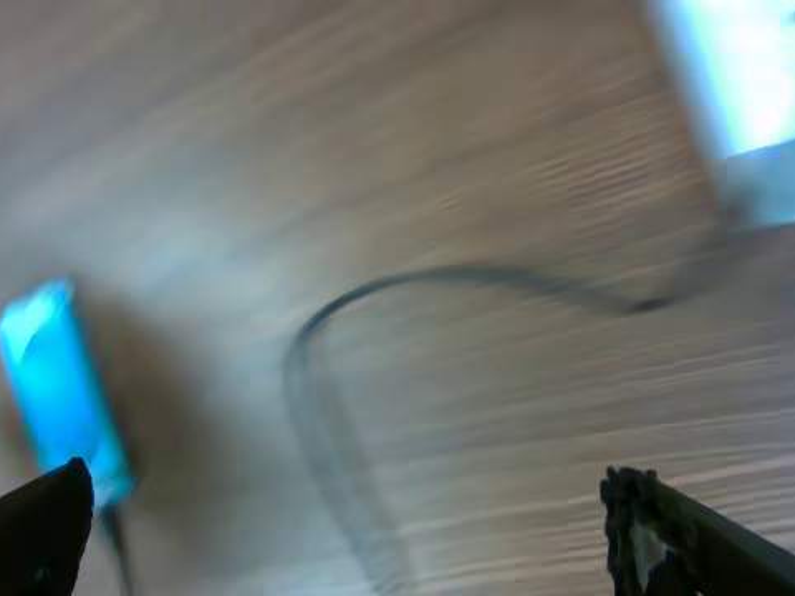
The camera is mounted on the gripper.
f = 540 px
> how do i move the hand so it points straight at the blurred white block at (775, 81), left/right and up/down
0.156 meters to the right, then 0.062 meters up
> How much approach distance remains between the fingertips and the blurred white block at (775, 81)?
0.141 meters
